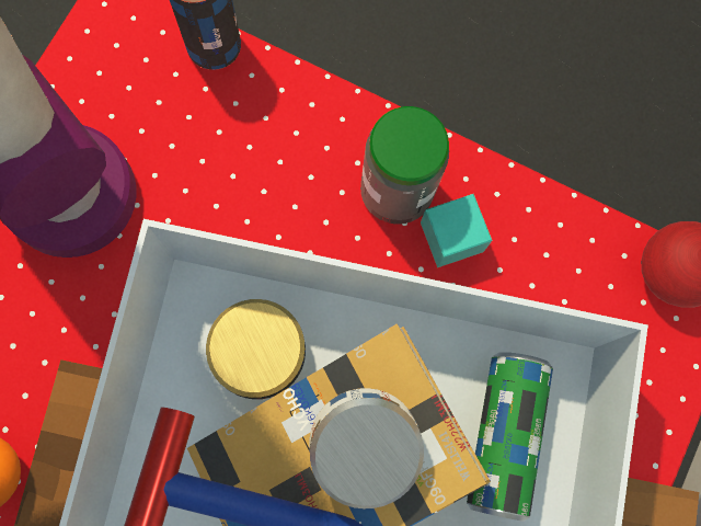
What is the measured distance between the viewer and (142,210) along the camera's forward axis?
787 millimetres

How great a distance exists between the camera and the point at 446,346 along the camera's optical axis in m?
0.76

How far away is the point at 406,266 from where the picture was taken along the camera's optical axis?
0.78 metres

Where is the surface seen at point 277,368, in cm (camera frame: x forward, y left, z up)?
(71.8, 6.2, -9.0)

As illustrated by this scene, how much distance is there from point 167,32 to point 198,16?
0.12 metres

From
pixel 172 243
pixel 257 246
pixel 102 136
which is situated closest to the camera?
pixel 257 246

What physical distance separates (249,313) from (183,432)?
133 mm

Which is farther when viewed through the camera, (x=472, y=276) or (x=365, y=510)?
(x=472, y=276)

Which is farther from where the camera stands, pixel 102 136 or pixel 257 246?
pixel 102 136

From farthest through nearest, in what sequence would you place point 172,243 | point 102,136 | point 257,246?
point 102,136, point 172,243, point 257,246

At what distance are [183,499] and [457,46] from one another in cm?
118.6

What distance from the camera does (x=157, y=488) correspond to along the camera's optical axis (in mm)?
613

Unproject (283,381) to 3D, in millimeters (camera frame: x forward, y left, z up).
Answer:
(715, 57, -101)

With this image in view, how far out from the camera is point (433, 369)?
0.76m

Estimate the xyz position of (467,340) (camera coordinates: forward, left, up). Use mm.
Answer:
(763, -106, -70)

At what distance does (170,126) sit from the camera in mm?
806

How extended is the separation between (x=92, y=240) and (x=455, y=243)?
0.32m

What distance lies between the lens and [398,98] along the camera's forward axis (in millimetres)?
1573

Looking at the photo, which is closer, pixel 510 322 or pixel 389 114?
pixel 389 114

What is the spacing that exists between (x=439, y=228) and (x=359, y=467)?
230mm

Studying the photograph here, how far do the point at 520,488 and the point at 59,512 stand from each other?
15.40 inches

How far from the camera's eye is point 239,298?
76.5 cm

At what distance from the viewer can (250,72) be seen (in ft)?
2.69
